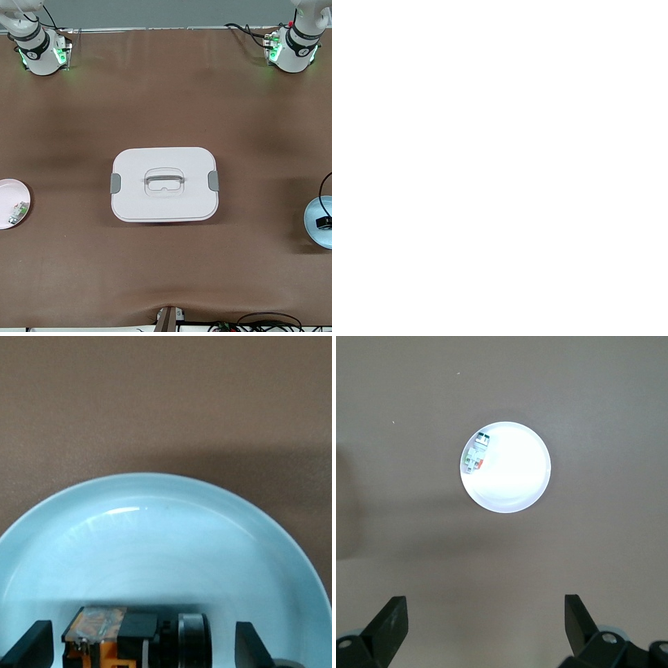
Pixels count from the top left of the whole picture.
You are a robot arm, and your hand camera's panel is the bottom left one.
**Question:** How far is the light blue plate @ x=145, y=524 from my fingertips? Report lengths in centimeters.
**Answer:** 6.1 cm

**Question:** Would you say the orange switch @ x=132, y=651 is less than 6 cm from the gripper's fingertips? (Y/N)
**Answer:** Y

